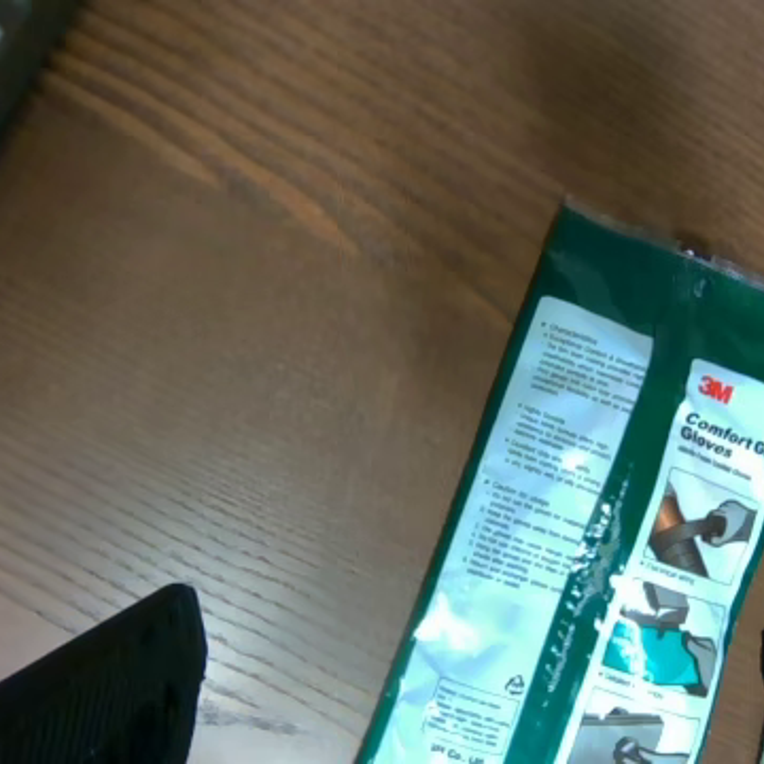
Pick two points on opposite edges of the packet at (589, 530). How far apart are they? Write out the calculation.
Real size ~ 13.1 cm
Edge pixels: (461, 483), (746, 587)
Apparent size = sqrt((746 - 461)**2 + (587 - 483)**2) = 303 px
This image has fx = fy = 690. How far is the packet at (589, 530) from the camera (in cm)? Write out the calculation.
Distance = focal length * real size / apparent size = 690 * 13.1 / 303 = 29.8 cm
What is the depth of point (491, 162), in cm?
29.6
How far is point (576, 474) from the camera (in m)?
0.281
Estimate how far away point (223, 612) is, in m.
0.271
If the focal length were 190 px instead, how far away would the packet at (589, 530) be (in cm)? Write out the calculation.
Distance = focal length * real size / apparent size = 190 * 13.1 / 303 = 8.2 cm
